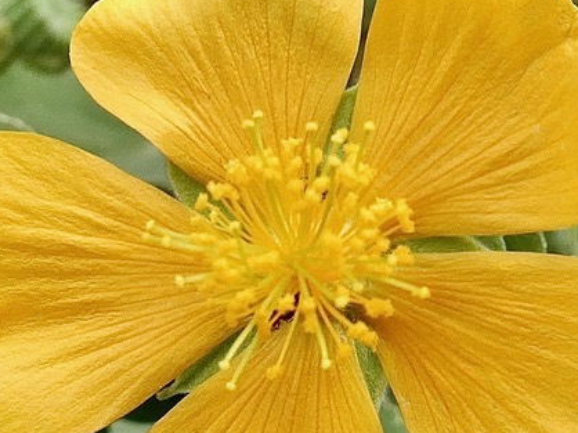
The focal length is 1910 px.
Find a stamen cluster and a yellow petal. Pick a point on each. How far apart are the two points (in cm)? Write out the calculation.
Stamen cluster: at (296, 244), depth ≈ 11.1 cm
Yellow petal: at (62, 288), depth ≈ 10.8 cm
Gap in the image plane ≈ 1.3 cm
Depth gap = 11.1 - 10.8 = 0.3 cm
Total distance = sqrt(gap in the image plane^2 + depth gap^2) = sqrt(1.3^2 + 0.3^2) = 1.3 cm
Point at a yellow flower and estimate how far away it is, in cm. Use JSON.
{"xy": [324, 262], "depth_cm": 11.0}
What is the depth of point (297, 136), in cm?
11.0
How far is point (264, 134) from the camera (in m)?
0.110
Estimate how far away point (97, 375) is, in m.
0.108
